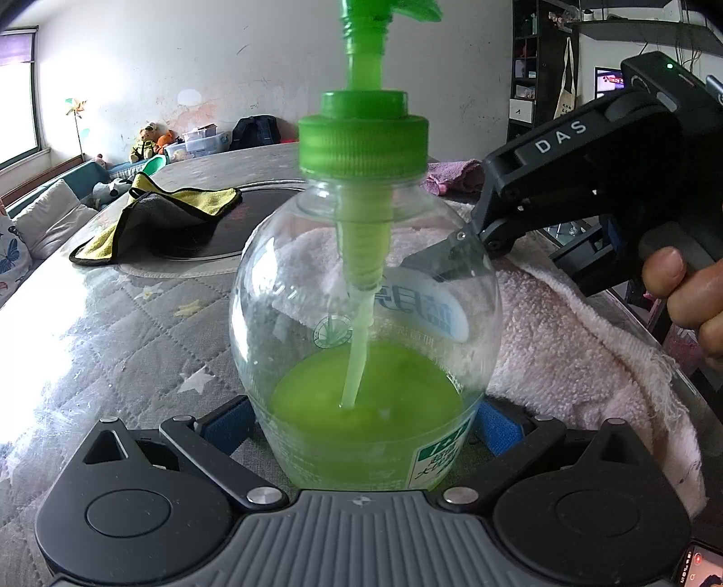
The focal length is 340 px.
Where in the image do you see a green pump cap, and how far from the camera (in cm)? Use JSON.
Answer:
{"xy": [363, 140], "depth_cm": 6.4}

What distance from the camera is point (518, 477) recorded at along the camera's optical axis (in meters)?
0.066

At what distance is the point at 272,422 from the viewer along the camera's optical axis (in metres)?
0.094

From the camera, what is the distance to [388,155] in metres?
0.067

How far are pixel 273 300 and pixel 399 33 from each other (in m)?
2.650

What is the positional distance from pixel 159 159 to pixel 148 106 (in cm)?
57.2

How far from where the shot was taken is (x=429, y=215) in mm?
81

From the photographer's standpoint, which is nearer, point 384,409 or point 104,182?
point 384,409

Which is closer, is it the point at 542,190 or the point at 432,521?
the point at 432,521

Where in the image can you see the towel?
(574, 334)

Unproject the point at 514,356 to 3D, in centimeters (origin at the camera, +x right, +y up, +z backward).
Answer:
(6.3, -1.6, -13.2)

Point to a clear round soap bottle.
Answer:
(366,307)

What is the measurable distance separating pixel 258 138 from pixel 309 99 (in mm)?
474

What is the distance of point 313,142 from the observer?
6.8cm

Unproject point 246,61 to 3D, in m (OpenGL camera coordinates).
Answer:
(-0.833, 1.826, -1.759)

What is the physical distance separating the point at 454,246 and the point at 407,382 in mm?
37

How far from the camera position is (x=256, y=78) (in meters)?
1.857

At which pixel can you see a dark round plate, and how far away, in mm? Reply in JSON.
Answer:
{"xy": [235, 235], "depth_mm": 332}

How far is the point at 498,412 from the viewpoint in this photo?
11.0 cm

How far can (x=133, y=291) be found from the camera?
0.243 metres

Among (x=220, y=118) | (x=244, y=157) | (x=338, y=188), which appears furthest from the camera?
(x=220, y=118)
